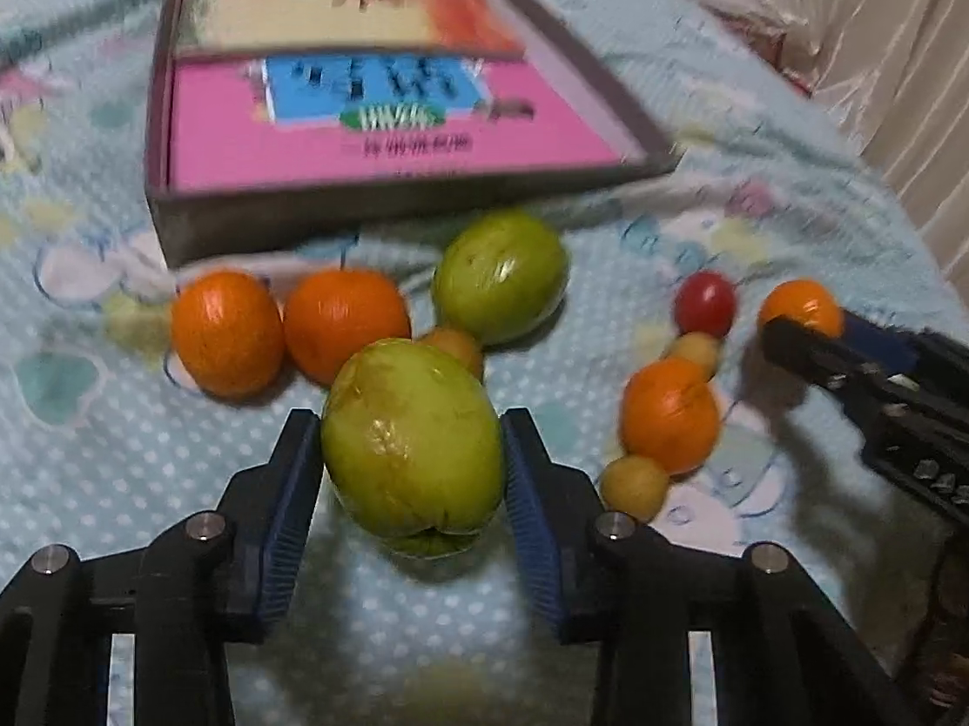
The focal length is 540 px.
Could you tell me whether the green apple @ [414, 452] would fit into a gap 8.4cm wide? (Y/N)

Y

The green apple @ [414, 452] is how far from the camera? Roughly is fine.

10cm

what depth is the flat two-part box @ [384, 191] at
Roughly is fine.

18cm

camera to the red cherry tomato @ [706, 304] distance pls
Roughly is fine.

20cm

